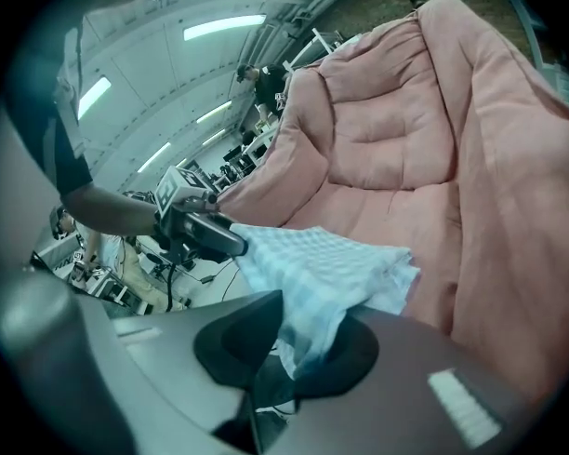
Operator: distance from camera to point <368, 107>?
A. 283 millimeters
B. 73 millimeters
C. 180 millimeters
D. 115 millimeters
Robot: A.
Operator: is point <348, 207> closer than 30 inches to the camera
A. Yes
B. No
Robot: A.
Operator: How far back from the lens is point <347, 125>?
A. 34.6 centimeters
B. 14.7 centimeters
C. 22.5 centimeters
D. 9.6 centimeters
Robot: A.
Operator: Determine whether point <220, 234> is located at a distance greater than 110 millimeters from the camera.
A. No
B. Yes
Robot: B.
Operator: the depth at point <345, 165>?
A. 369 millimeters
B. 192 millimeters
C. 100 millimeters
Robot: A.
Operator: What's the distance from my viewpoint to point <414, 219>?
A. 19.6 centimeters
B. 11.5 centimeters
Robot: A.
